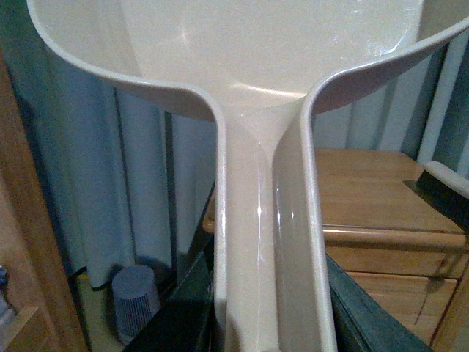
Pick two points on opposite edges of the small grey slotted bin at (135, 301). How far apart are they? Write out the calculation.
Real size: about 11.9 cm
Opposite edges: (114, 307), (159, 301)
Apparent size = sqrt((159 - 114)^2 + (307 - 301)^2) = 45 px
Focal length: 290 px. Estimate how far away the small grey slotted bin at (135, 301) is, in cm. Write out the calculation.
Distance = focal length * real size / apparent size = 290 * 11.9 / 45 = 76.7 cm
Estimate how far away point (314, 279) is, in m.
0.070
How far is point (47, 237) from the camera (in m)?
0.436
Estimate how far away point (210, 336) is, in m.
0.072
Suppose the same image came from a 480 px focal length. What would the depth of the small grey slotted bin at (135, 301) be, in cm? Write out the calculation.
Distance = focal length * real size / apparent size = 480 * 11.9 / 45 = 126.9 cm
